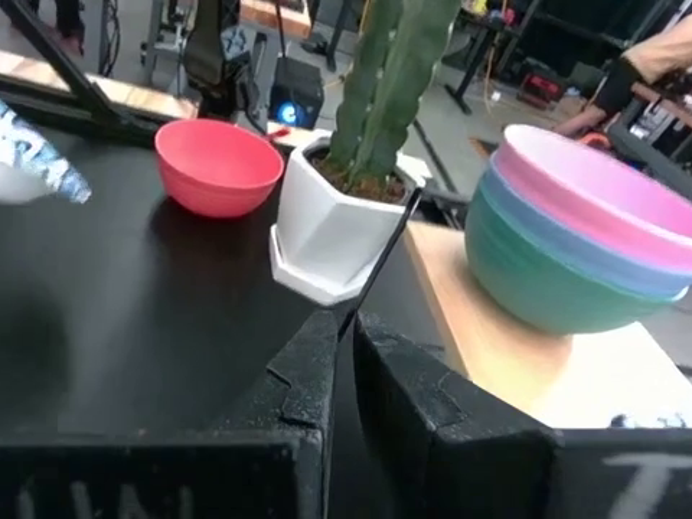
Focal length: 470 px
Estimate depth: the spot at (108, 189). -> 52.9 centimeters.
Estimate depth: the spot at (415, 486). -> 6.9 centimeters.
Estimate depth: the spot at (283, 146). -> 73.5 centimeters.
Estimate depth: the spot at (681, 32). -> 296.7 centimeters.
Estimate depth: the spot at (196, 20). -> 54.0 centimeters.
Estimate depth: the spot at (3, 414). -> 30.5 centimeters.
